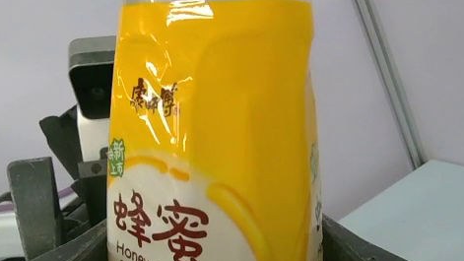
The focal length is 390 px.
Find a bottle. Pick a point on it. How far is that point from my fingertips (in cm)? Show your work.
Where the fingertips would meet: at (217, 218), depth ~ 14.9 cm
Bottle: at (215, 199), depth ~ 9.4 cm
Forward = object depth - fingertip depth = 9.4 - 14.9 = -5.5 cm
Right of the fingertips ~ 0.0 cm
Down from the fingertips ~ -1.1 cm
Distance = sqrt(forward**2 + right**2 + down**2) = sqrt((-5.5)**2 + 0.0**2 + (-1.1)**2) = 5.6 cm
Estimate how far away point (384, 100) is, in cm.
93.3
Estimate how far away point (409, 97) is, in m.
0.91
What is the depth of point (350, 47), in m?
0.88
